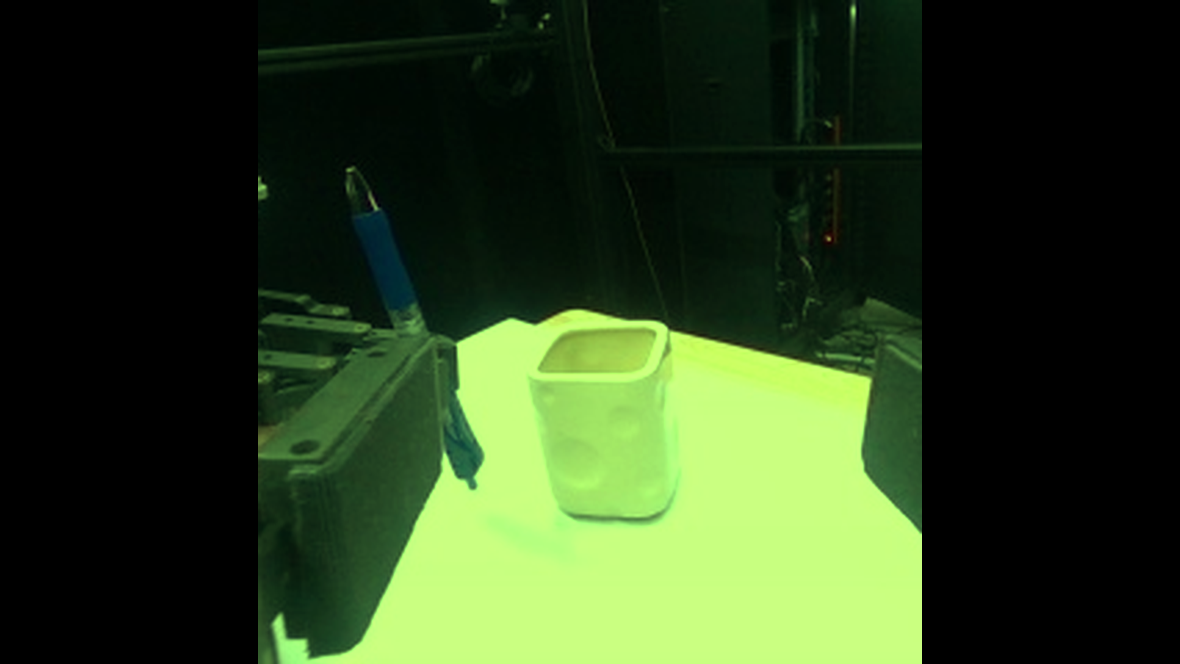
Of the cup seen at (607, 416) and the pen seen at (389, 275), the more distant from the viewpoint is the cup.
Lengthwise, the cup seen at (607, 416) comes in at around 0.129 metres.
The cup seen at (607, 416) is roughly 0.081 metres across.
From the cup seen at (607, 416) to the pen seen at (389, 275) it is 0.164 metres.
